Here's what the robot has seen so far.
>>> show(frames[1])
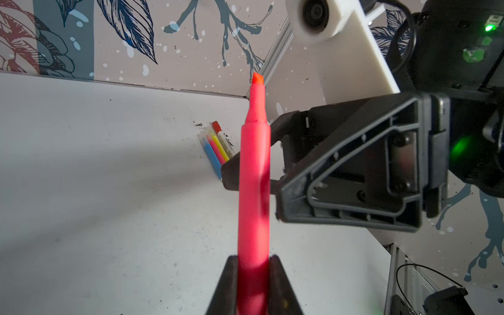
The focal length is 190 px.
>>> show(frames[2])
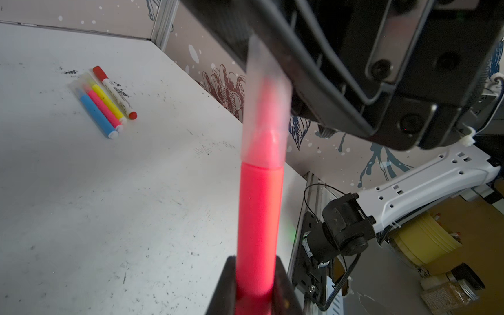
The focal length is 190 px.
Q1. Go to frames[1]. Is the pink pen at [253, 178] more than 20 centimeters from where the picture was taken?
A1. No.

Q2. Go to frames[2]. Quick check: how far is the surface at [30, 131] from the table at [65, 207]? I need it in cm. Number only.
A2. 12.9

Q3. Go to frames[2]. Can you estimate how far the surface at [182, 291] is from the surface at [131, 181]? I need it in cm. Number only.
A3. 17.2

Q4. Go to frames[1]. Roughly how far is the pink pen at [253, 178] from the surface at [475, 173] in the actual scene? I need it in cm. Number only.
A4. 18.7

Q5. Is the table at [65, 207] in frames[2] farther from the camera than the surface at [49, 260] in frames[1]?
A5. Yes.

